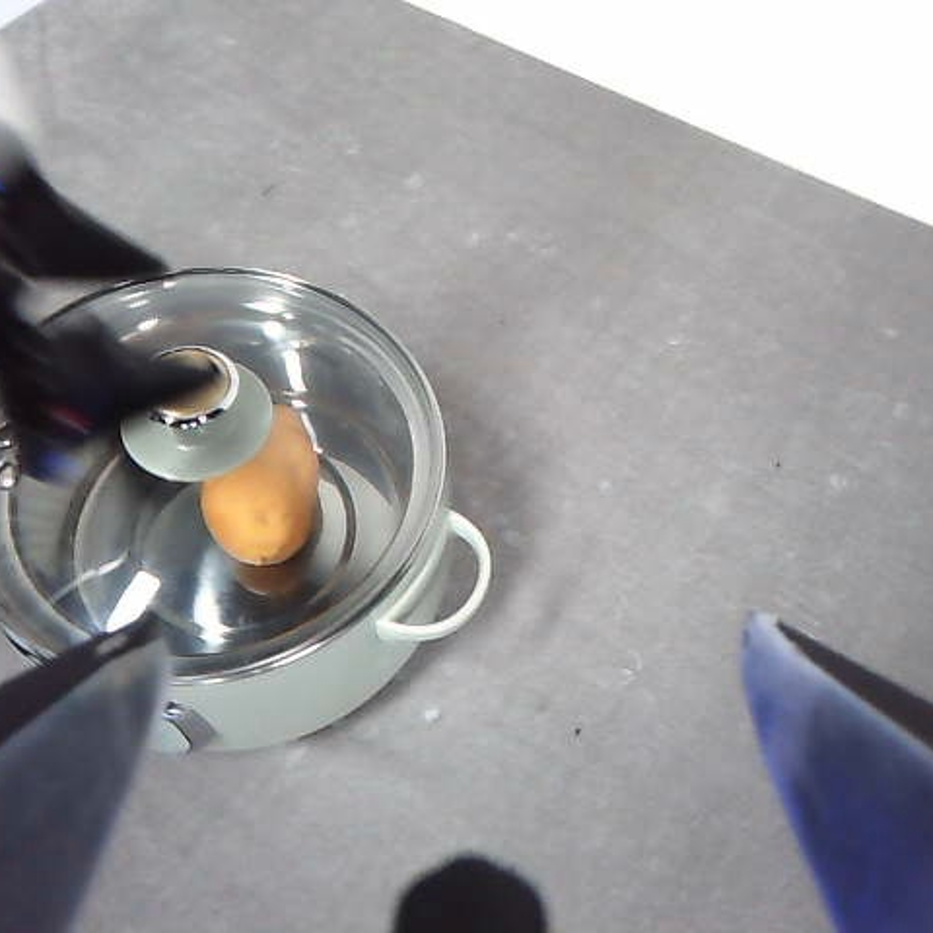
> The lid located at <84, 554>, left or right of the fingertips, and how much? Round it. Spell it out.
Left by twenty-two centimetres.
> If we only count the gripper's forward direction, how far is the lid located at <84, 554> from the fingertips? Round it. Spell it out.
Thirty-four centimetres.
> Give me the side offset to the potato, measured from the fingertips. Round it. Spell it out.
Left by eleven centimetres.
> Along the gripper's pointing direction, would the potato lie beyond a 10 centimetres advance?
Yes.
